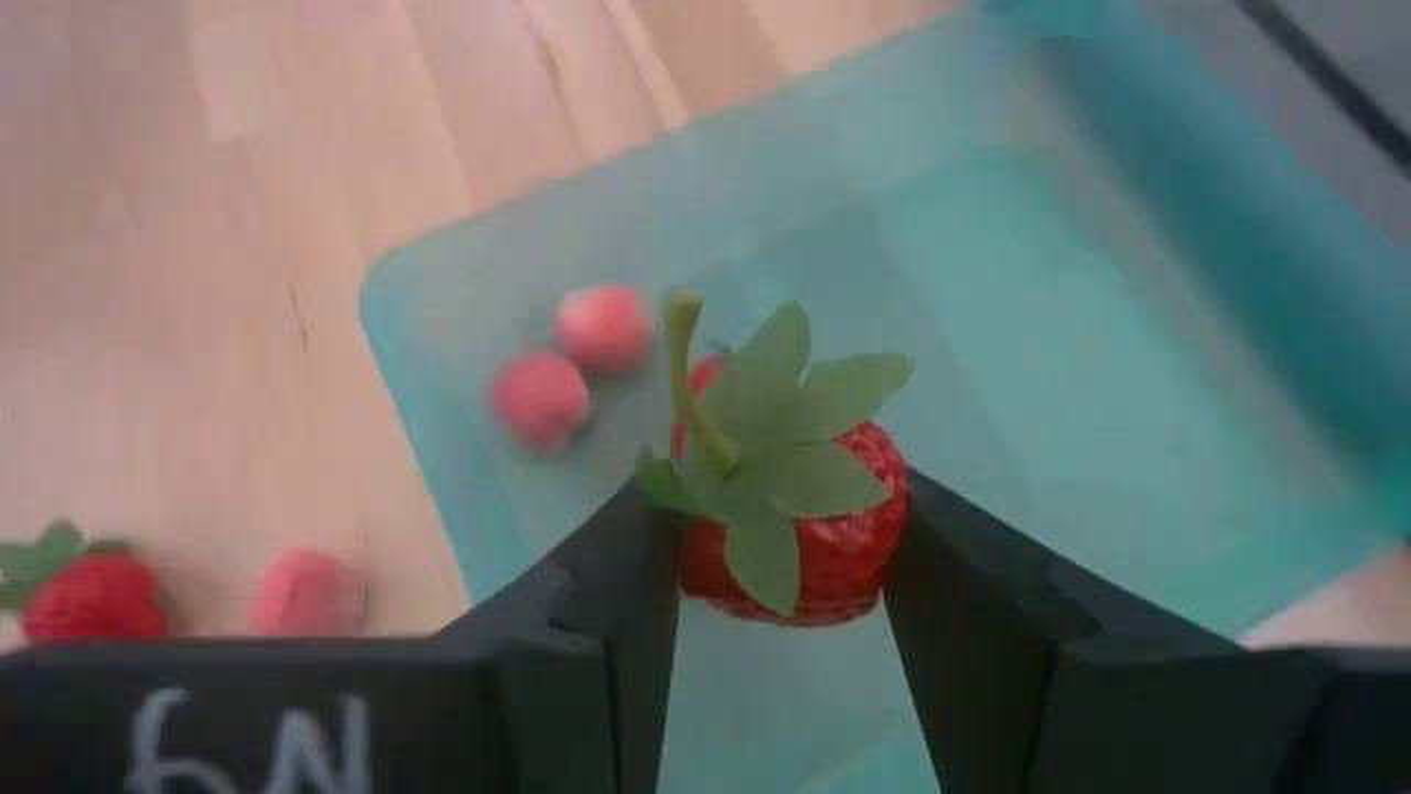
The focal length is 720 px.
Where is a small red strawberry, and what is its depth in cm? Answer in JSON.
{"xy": [785, 477], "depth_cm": 8.9}
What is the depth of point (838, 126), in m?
0.296
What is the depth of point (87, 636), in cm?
20.1
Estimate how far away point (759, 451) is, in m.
0.092
